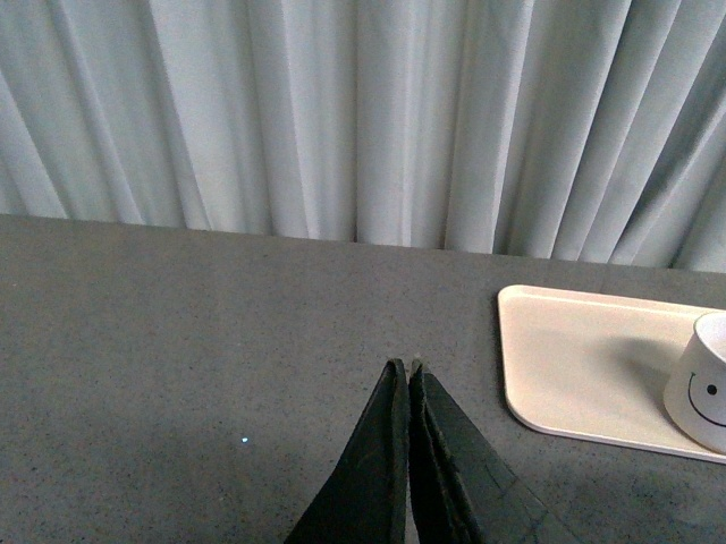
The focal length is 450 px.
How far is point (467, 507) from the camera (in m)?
0.061
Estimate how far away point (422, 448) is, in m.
0.079
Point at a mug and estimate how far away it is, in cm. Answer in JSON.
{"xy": [694, 396], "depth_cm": 36.8}
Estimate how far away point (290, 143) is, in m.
0.596
